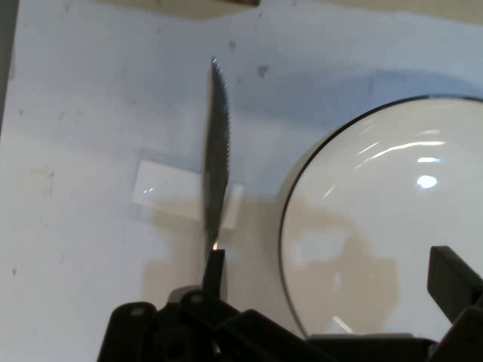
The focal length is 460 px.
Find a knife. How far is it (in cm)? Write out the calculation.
Location: (216, 151)
Edge pixels: (204, 158), (227, 159)
Size in pixels = √((227 - 204)² + (159 - 158)²) = 23 px
Real size ≈ 1.6 cm
Distance from the camera = focal length × real size / size in pixels = 460 × 1.6 / 23 = 32.0 cm
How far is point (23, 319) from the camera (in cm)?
33.5
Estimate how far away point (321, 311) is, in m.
0.29
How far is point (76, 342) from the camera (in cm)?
32.9
